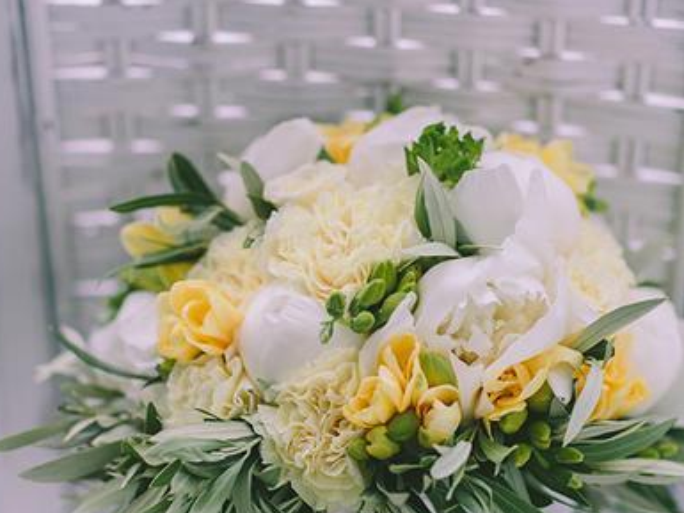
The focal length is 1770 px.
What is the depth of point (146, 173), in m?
1.019
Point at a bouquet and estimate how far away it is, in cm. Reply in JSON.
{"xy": [377, 421], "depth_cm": 79.2}
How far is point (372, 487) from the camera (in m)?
0.817
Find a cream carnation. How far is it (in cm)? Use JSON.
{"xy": [317, 432], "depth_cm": 80.2}
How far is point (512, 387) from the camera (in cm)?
80.3
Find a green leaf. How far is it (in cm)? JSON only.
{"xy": [166, 201], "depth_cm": 91.9}
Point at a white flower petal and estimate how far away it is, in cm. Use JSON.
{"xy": [654, 348], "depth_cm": 86.3}
